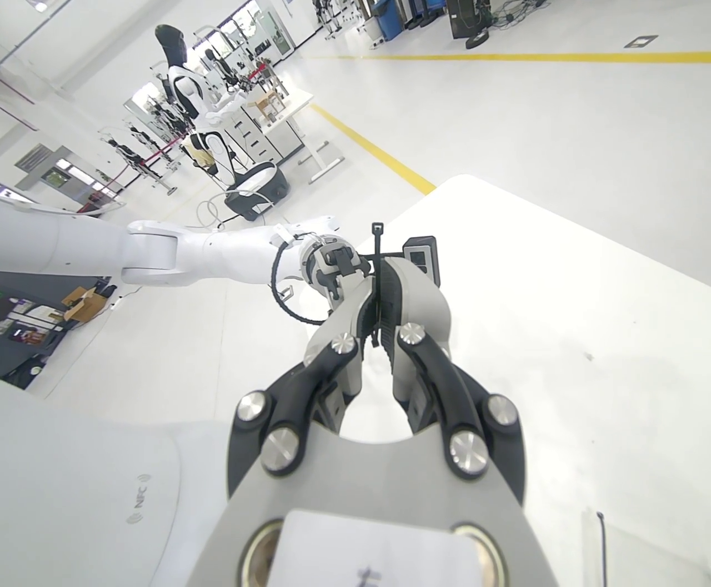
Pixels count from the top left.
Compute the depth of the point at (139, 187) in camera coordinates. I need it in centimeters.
Roughly 553cm
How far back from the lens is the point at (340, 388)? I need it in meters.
Roughly 0.08m
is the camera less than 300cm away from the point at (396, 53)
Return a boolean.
False
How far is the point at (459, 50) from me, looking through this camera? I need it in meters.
Roughly 2.87m
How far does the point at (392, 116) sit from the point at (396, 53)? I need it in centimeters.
Roughly 202cm
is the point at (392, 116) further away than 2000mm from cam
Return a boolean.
True
